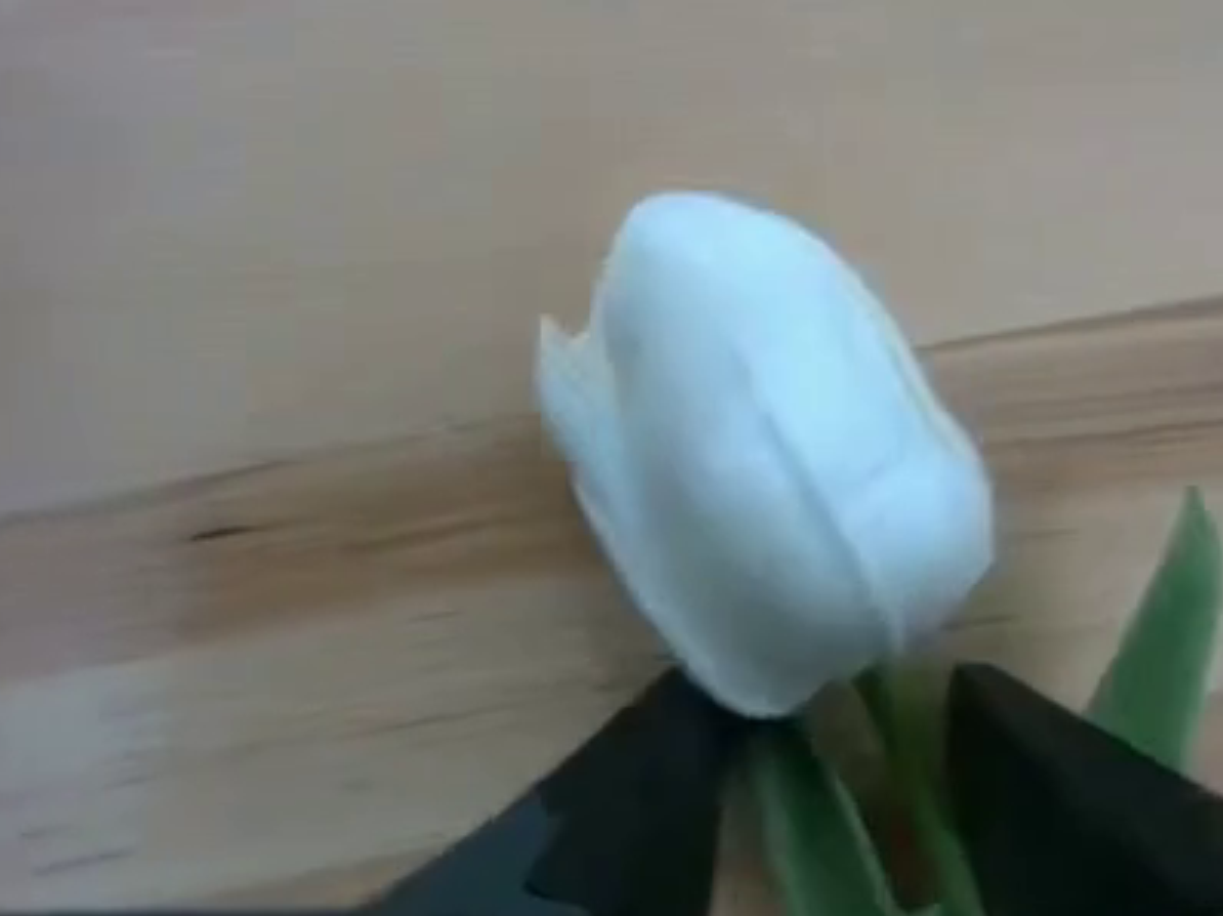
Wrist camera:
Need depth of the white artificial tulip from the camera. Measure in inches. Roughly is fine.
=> 3 in
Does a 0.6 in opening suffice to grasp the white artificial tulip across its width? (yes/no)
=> no
